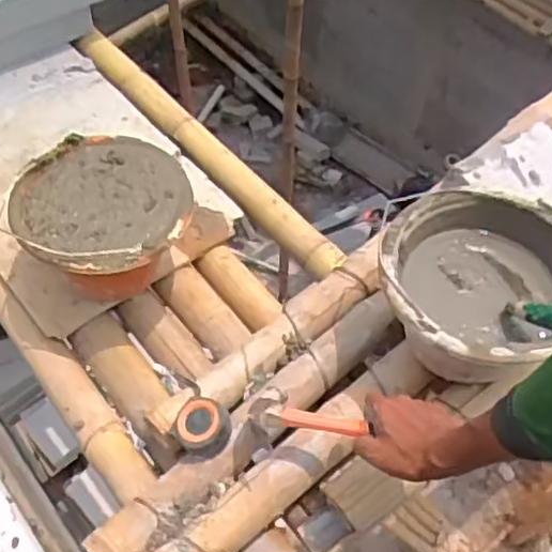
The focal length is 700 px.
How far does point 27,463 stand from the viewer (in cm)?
244.6

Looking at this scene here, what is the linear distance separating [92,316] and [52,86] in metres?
0.533

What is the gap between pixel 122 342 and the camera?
1.059 metres

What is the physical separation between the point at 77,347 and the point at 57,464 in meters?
1.537

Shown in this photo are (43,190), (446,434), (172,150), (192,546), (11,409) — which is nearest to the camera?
(446,434)

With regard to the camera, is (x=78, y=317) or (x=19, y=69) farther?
(x=19, y=69)

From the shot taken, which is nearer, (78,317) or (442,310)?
(442,310)

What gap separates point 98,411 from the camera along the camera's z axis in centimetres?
98.9

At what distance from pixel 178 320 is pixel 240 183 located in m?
0.300

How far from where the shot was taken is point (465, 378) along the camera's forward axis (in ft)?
3.120

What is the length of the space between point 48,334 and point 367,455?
539mm

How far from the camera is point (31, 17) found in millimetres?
1292

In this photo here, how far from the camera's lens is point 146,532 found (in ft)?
2.726

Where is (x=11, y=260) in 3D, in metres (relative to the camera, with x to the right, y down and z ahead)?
(-0.415, -0.025, 1.064)

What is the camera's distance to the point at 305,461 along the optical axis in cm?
89.0

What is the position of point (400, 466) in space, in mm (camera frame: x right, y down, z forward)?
(126, 195, 727)

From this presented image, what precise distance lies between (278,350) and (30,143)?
62.4cm

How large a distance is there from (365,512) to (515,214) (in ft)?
1.406

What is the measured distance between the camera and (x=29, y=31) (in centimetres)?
131.8

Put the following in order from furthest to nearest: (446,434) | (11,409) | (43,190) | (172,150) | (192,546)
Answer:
(11,409) → (172,150) → (43,190) → (192,546) → (446,434)

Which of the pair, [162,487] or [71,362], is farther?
[71,362]

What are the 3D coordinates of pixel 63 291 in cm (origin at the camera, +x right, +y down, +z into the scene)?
(-32.4, 2.4, 104.2)

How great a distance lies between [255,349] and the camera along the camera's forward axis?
97.5 cm
